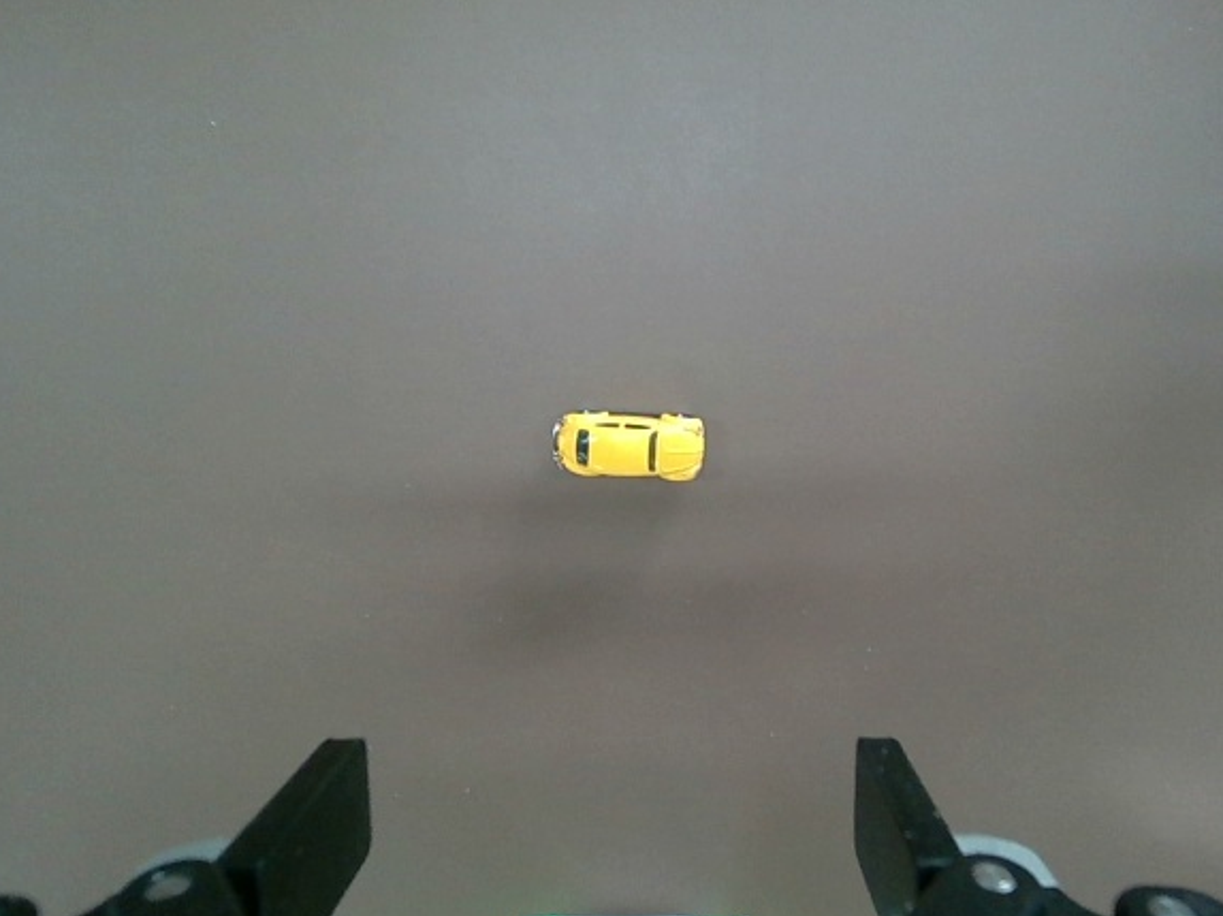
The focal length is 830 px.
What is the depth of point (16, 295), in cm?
58.9
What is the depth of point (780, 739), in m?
0.666
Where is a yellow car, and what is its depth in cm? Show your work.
Location: (632, 445)
Edge pixels: (553, 443), (702, 448)
Span in pixels = sqrt((702 - 553)**2 + (448 - 443)**2) = 149 px
True span ~ 10.8 cm
Depth = focal length * true span / span in pixels = 830 * 10.8 / 149 = 60.2 cm
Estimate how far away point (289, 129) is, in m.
0.571
